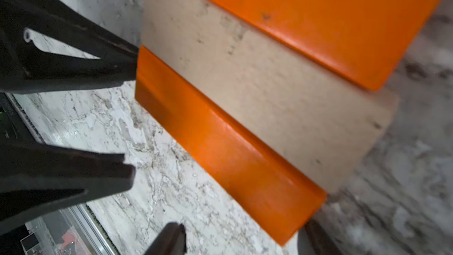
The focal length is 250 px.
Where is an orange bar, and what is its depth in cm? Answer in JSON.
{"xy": [281, 198], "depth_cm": 7.7}
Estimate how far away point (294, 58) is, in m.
0.063
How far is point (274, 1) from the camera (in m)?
0.062
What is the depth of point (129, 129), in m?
0.162
